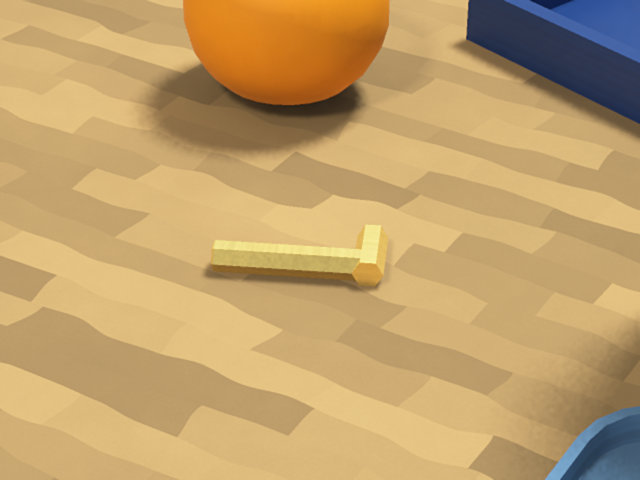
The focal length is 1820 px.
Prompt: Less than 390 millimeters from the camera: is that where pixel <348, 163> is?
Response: No

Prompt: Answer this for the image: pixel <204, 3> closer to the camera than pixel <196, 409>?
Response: No

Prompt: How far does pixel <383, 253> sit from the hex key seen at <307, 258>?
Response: ~22 millimeters

